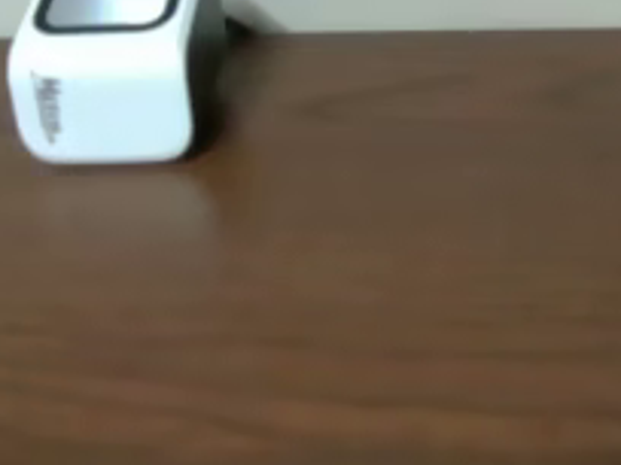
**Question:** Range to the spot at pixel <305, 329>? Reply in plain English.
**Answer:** From the viewpoint of this photo, the spot at pixel <305, 329> is 38.0 cm away.

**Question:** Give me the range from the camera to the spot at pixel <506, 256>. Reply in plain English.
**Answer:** Seen from the camera, the spot at pixel <506, 256> lies at a depth of 40.0 cm.

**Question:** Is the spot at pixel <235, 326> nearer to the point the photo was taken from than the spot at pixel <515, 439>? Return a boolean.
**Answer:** false

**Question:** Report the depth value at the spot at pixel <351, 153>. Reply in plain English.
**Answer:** From the viewpoint of this photo, the spot at pixel <351, 153> is 48.7 cm away.

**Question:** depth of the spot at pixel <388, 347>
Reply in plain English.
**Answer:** Looking through the camera, the spot at pixel <388, 347> is about 36.4 cm away.

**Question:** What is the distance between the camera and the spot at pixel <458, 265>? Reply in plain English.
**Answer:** The range from the camera to the spot at pixel <458, 265> is 39.8 cm.

